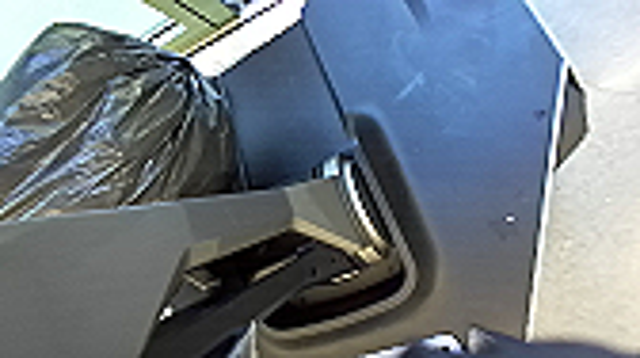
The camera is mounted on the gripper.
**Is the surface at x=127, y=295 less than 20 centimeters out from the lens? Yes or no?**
Yes

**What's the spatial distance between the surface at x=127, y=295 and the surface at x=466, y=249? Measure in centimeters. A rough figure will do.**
Estimated: 32 centimeters.

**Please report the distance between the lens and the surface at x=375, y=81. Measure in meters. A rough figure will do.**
0.43 meters, roughly.

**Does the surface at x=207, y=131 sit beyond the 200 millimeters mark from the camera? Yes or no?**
Yes

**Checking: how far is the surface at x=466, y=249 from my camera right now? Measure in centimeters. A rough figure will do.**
36 centimeters or so.

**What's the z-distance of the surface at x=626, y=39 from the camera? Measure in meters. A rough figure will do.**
That's 0.55 meters.

